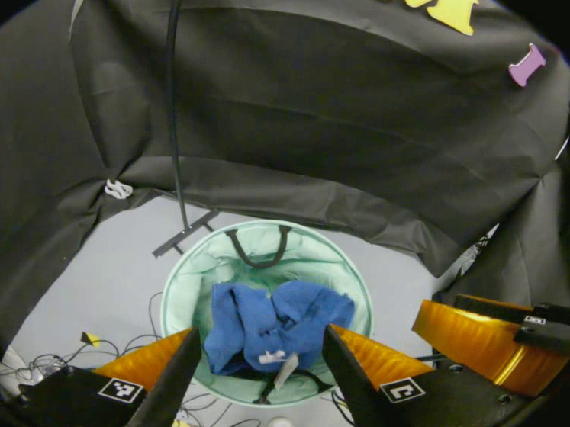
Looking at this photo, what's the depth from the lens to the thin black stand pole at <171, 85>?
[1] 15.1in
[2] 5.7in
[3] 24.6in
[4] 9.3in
[1]
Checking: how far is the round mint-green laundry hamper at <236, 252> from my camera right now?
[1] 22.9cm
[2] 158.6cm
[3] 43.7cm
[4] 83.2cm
[3]
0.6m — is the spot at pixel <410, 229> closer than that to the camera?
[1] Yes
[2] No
[2]
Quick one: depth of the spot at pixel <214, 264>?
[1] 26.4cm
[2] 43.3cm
[2]
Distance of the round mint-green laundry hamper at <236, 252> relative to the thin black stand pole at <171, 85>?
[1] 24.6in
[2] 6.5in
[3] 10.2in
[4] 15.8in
[4]
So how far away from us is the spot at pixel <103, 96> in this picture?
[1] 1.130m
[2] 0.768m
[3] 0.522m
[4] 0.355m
[3]
